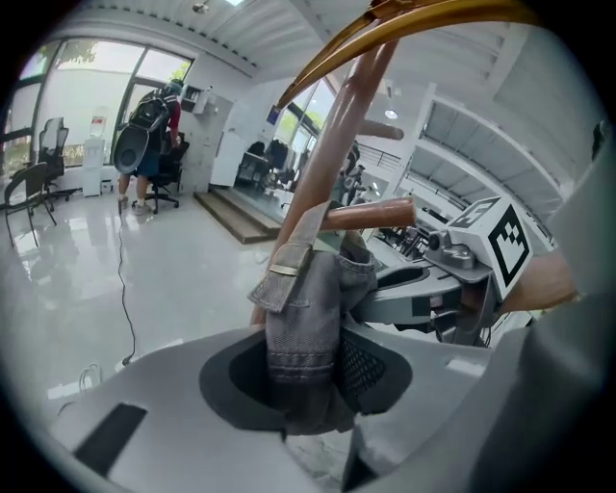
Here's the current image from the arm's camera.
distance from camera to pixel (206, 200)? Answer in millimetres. Roughly 2022 mm.
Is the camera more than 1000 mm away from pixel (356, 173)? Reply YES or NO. YES.
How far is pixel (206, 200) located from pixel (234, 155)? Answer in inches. Roughly 45 in.
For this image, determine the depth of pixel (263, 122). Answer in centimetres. Roughly 272 cm.
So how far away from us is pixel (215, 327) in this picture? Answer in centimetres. Roughly 69 cm.
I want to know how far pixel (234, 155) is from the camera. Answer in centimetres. Roughly 241 cm.
